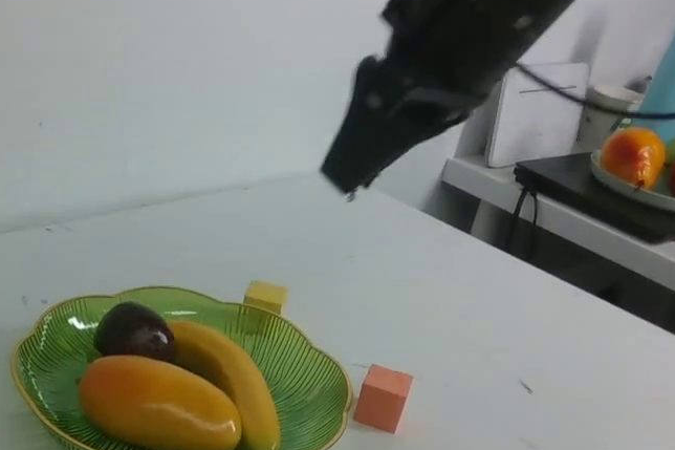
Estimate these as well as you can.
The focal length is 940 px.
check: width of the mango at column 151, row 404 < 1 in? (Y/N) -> N
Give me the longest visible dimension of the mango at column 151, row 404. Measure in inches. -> 4.5 in
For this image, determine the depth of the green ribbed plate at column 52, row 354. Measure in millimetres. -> 732 mm
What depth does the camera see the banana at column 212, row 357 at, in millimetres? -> 698 mm
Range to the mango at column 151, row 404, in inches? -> 24.8 in
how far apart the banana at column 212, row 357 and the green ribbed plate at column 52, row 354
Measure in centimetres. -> 12.8 cm
